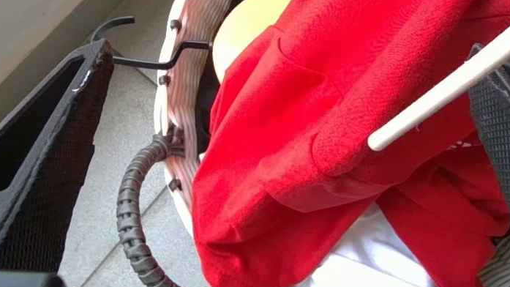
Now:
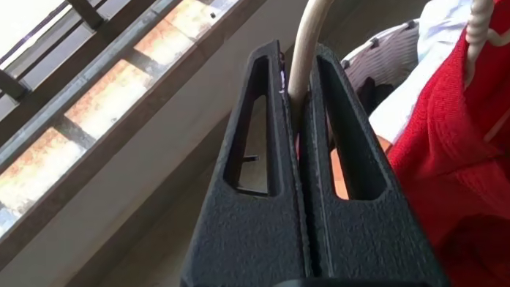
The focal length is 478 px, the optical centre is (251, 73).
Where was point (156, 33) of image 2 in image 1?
out of view
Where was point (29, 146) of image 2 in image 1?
out of view
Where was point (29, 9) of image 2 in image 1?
out of view
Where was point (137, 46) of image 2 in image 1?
out of view
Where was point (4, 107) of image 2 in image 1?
out of view
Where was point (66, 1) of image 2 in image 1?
out of view
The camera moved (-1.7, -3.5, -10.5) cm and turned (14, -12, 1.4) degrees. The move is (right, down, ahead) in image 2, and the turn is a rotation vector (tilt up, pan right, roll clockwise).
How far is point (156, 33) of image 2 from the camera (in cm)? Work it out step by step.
In image 1: out of view, so can't triangulate
Estimated depth ≈ 68.2 cm
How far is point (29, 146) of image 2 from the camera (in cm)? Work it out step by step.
In image 1: out of view, so can't triangulate
Estimated depth ≈ 63.0 cm
